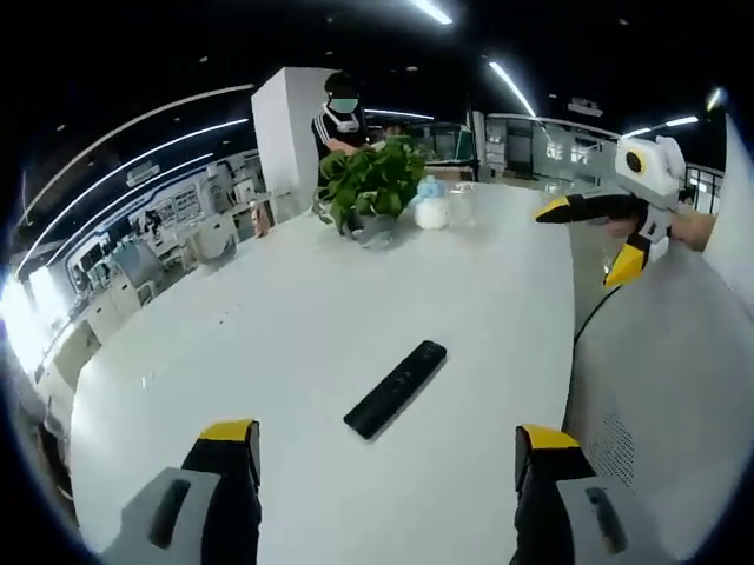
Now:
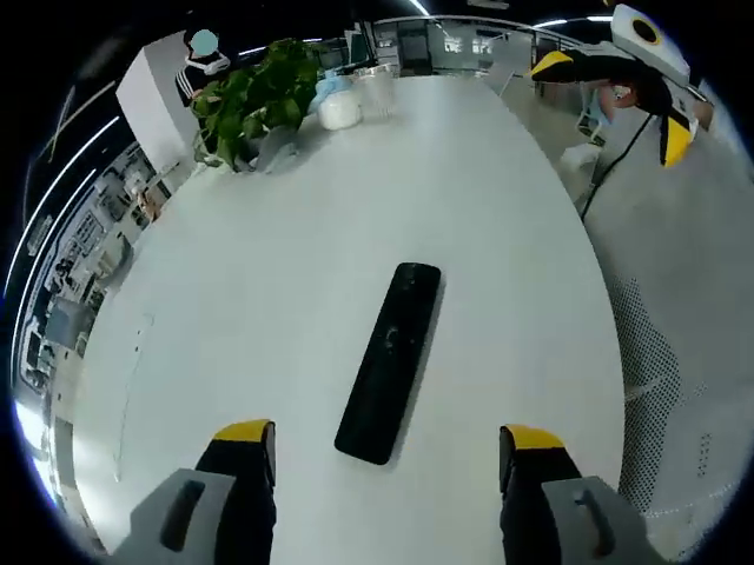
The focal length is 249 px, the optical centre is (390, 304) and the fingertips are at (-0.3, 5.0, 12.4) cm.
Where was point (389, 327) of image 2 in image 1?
[404, 371]
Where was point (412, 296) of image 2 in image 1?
[424, 358]
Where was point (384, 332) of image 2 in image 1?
[400, 372]
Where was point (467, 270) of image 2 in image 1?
[469, 353]
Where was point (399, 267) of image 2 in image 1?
[423, 342]
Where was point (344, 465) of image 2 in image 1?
[344, 433]
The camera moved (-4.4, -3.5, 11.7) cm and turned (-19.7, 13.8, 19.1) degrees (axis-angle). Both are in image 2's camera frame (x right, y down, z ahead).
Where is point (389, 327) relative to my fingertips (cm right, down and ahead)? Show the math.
In image 1: (404, 371)
Lens distortion: small
Without the rotation = (404, 371) rotated by (19.7, -13.8, -19.1) degrees = (351, 287)
Parallax in y = 287 - 327 = -40 px
Pixels from centre = 287 - 304 = -17 px
Depth = (focal length * move down - pixels from centre * move ahead) / parallax = (249 * (-3.5) - (-17) * 11.7) / (-40) = (-871.5 - (-198.9)) / (-40) = -672.6 / (-40) = 16.8 cm
Right of the camera = (x - centre x) * depth / focal length = (389 - 390) * 16.8 / 249 = -0.1 cm
Down from the camera = (y - centre y) * depth / focal length = (327 - 304) * 16.8 / 249 = 1.6 cm
Offset = (right, down, depth) - fingertips = (-0.1, 1.6, 16.8) - (-0.3, 5.0, 12.4) = (0.2, -3.4, 4.4) cm
Between the fingers? no
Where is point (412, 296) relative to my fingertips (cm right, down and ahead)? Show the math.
In image 1: (424, 358)
Lens distortion: small
Without the rotation = (424, 358) rotated by (19.7, -13.8, -19.1) degrees = (366, 269)
Parallax in x = 366 - 412 = -46 px
Pixels from centre = 366 - 390 = -24 px
Depth = (focal length * move right - pixels from centre * move ahead) / parallax = (249 * (-4.4) - (-24) * 11.7) / (-46) = (-1095.6 - (-280.8)) / (-46) = -814.8 / (-46) = 17.7 cm
Right of the camera = (x - centre x) * depth / focal length = (412 - 390) * 17.7 / 249 = 1.6 cm
Down from the camera = (y - centre y) * depth / focal length = (296 - 304) * 17.7 / 249 = -0.6 cm
Offset = (right, down, depth) - fingertips = (1.6, -0.6, 17.7) - (-0.3, 5.0, 12.4) = (1.9, -5.6, 5.3) cm
Between the fingers? no
